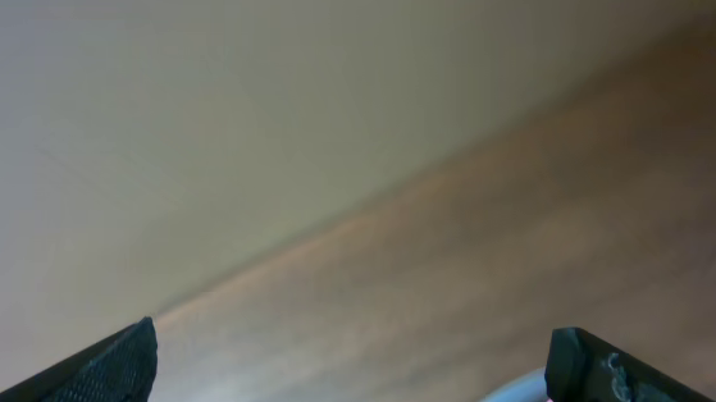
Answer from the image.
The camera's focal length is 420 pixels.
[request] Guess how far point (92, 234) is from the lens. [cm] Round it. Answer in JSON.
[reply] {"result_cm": 47}
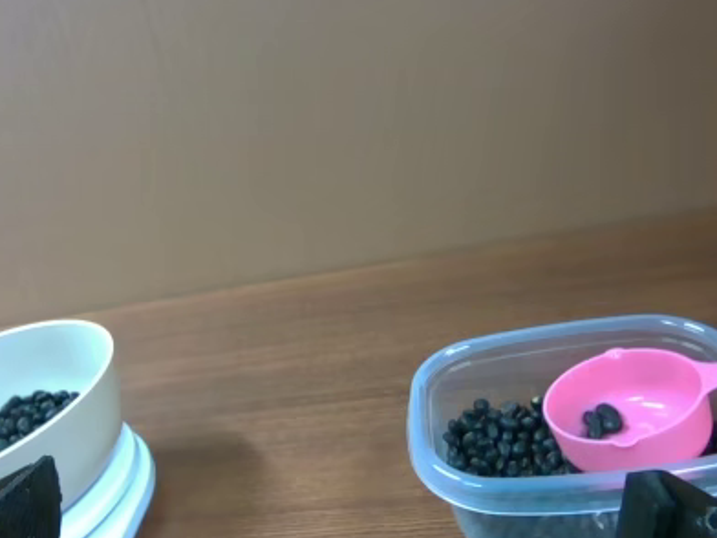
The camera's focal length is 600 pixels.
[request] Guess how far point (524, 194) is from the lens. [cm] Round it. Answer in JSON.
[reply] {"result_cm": 60}
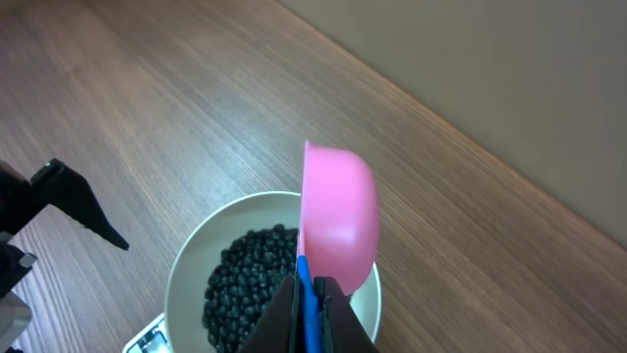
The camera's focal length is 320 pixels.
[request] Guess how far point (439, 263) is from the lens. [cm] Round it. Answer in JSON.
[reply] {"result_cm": 35}
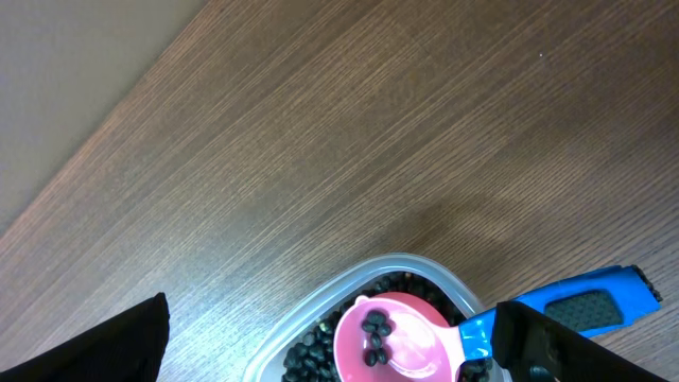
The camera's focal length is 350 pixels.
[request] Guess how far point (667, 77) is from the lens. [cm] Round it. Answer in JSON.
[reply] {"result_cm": 22}
